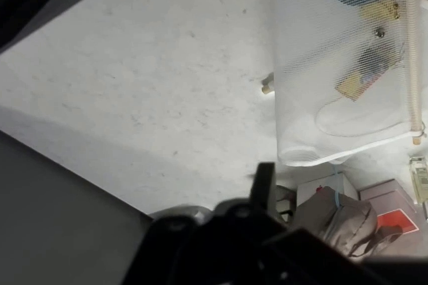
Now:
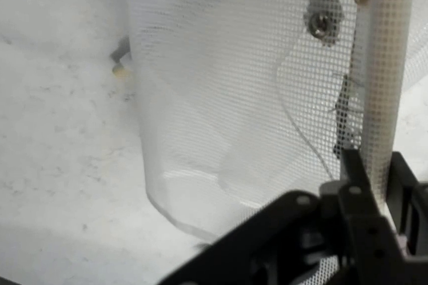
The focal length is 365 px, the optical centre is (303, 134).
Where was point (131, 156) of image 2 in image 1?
[235, 113]
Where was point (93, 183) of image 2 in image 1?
[199, 125]
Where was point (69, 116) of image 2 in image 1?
[207, 83]
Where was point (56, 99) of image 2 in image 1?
[204, 72]
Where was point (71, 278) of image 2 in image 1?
[142, 187]
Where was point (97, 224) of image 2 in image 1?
[186, 152]
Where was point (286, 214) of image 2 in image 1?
on the gripper
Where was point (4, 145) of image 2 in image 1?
[150, 93]
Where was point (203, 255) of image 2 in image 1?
on the gripper
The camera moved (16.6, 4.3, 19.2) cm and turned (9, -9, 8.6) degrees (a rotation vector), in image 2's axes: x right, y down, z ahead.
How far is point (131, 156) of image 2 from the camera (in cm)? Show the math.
Match in image 1: (235, 113)
Lens distortion: small
Corrected for the turn = (235, 113) rotated by (-9, 9, -8.6) degrees = (295, 176)
Parallax in x = 295 − 131 = 164 px
Pixels from centre = 295 − 303 = -8 px
Depth = (focal length × move right − pixels from centre × move ahead) ÷ parallax = (365 × 16.6 − (-8) × 19.2) ÷ 164 = (6059 − (-153.6)) ÷ 164 = 6212.6 ÷ 164 = 37.9 cm
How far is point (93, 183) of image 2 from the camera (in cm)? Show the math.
Match in image 1: (199, 125)
Lens distortion: small
Corrected for the turn = (199, 125) rotated by (-9, 9, -8.6) degrees = (262, 193)
Parallax in x = 262 − 93 = 169 px
Pixels from centre = 262 − 303 = -41 px
Depth = (focal length × move right − pixels from centre × move ahead) ÷ parallax = (365 × 16.6 − (-41) × 19.2) ÷ 169 = (6059 − (-787.2)) ÷ 169 = 6846.2 ÷ 169 = 40.5 cm
